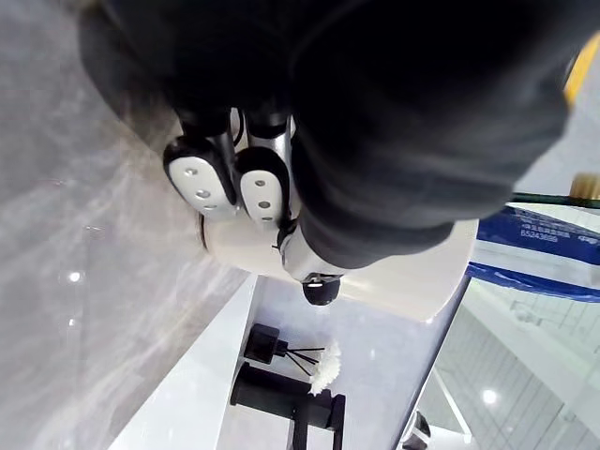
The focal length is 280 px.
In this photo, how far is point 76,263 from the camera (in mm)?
84

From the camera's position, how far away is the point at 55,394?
0.092 metres

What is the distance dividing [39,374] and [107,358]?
0.101ft

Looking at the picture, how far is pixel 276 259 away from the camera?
16.2 cm

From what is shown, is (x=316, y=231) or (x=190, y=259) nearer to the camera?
(x=316, y=231)

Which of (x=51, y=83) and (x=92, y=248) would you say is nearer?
(x=51, y=83)

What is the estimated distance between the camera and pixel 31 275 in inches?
2.83

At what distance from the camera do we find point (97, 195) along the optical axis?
0.277 feet

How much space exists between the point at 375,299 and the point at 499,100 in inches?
5.22

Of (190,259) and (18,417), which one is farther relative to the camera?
(190,259)

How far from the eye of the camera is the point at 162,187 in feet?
0.366

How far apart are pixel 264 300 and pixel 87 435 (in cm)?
34.7

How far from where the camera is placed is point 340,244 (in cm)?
7.6

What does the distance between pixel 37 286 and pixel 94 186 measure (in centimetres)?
3.0

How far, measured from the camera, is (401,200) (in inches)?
2.24

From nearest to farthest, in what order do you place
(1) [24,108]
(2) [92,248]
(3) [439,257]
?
(1) [24,108]
(2) [92,248]
(3) [439,257]

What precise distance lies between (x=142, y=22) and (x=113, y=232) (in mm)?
66

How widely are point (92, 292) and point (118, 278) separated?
10 millimetres

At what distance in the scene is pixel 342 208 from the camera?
0.065m

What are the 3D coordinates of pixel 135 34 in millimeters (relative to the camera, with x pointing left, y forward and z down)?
(35, 57, -41)

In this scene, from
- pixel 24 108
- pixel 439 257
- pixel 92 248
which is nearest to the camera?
pixel 24 108

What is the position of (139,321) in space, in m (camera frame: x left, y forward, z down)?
(0.075, 0.127, 0.037)

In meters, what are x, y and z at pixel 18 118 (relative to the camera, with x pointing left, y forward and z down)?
(0.060, 0.058, -0.025)
